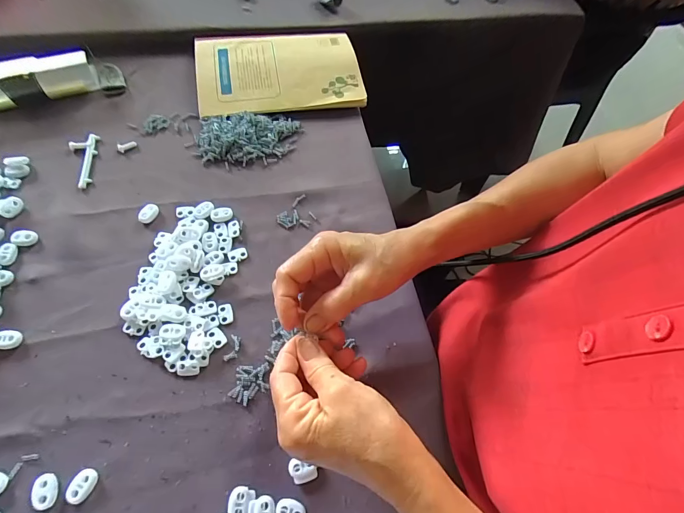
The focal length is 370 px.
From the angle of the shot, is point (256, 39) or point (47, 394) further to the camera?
point (256, 39)

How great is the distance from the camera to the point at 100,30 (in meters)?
0.522

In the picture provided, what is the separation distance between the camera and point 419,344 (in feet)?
1.116

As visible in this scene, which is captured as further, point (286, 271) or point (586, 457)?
point (286, 271)

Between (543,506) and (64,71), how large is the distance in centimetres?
61.7

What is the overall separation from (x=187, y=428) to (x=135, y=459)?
42 mm

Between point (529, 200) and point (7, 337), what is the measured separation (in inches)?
18.23

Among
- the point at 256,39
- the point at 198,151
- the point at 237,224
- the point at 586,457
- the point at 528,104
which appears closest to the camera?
the point at 586,457

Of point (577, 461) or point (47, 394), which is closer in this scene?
point (577, 461)

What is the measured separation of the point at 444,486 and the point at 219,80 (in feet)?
1.601

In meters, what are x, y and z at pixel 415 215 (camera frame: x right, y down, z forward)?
(0.216, -0.122, 1.089)

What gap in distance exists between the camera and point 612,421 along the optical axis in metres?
0.183

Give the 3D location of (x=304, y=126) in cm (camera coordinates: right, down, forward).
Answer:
(-4.7, -16.4, 46.2)

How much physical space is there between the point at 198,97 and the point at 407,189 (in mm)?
713

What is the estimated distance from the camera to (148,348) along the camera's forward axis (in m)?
0.321

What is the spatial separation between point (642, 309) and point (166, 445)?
335 mm

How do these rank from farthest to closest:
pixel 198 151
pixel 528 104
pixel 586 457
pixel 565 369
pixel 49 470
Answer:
pixel 528 104 > pixel 198 151 > pixel 49 470 > pixel 565 369 > pixel 586 457

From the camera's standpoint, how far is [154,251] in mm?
364

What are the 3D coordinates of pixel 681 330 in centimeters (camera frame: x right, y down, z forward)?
(15.6, 3.4, 16.9)

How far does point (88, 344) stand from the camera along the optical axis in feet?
1.057

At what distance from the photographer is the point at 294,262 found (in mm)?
267

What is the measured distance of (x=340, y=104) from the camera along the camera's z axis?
47.4 cm

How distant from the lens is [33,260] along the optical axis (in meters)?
0.357
